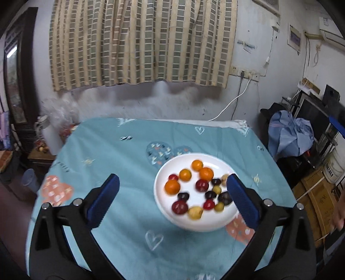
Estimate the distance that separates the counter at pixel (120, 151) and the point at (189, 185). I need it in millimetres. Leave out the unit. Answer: 267
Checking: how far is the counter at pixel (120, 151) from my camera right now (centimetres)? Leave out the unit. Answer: 45.3
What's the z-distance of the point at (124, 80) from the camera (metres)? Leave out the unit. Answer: 0.779
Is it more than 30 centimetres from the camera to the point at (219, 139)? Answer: yes
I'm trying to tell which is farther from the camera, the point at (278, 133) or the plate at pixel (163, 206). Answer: point at (278, 133)
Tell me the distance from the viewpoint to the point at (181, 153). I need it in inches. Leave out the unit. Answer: 18.6
